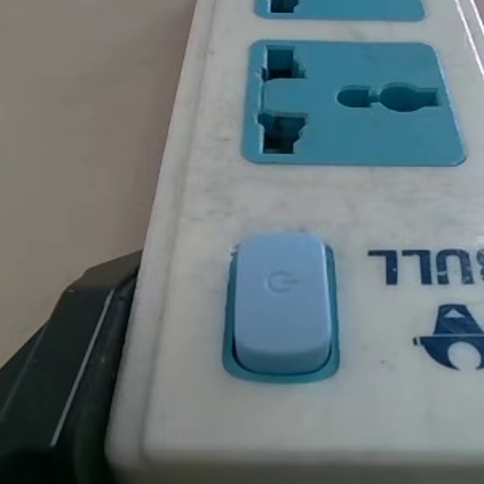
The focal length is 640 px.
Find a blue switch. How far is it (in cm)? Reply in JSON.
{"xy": [284, 306], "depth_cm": 6.9}
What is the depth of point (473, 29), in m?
0.119
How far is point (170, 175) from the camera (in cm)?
9.0
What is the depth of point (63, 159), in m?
0.145
